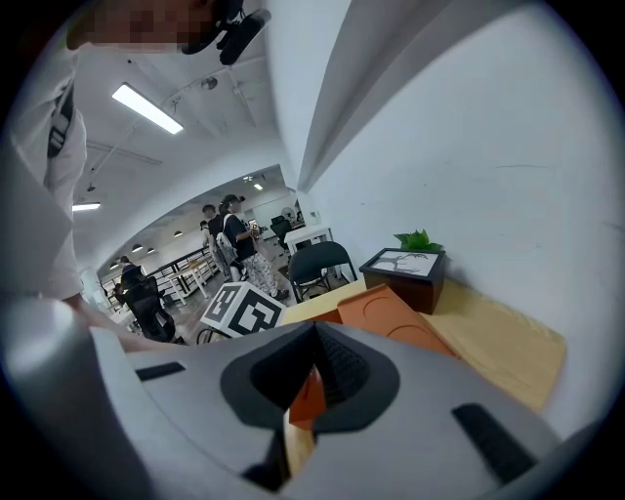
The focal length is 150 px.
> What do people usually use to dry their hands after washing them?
A towel
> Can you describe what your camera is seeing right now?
A gripper is held over a wooden-looking surface with an orange object and a dark box on it, while people stand and sit in a large white room behind.
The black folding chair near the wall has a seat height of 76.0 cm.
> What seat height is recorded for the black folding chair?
76.0 cm
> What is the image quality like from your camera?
Wide fisheye view with dark corners, slightly soft
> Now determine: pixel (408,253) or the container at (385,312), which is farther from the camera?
pixel (408,253)
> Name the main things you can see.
Gripper, orange object, dark box, green leaves, marker cube, chairs, people, ceiling lights
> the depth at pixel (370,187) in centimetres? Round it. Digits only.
68
